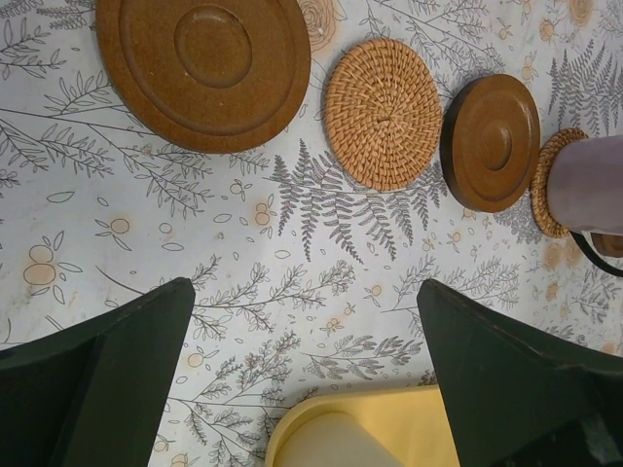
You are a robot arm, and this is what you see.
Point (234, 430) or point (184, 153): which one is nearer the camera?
point (184, 153)

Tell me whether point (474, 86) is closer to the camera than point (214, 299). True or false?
False

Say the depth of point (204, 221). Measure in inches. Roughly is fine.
8

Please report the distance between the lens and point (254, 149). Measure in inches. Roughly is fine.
9

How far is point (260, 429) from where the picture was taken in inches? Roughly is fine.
10

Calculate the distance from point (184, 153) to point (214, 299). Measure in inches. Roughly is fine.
3

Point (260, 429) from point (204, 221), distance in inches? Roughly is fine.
6

